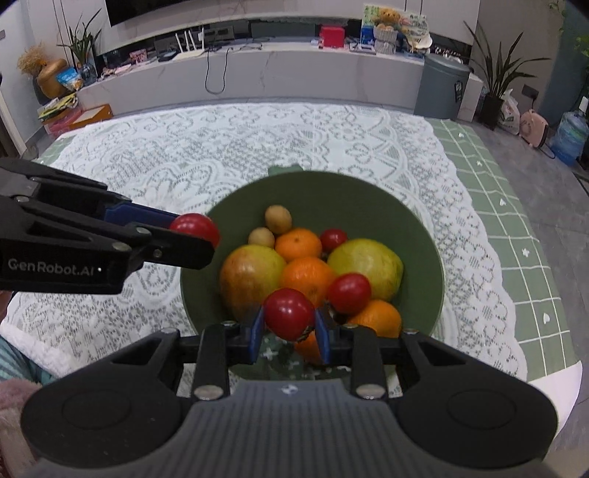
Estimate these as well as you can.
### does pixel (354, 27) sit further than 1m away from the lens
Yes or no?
Yes.

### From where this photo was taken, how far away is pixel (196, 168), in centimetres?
Around 40.0cm.

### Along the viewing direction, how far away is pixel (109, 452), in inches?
Around 1.2in.

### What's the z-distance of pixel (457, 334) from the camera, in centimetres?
Around 23.2cm.

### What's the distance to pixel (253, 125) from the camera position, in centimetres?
Around 47.3cm.

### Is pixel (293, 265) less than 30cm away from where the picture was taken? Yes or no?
Yes.

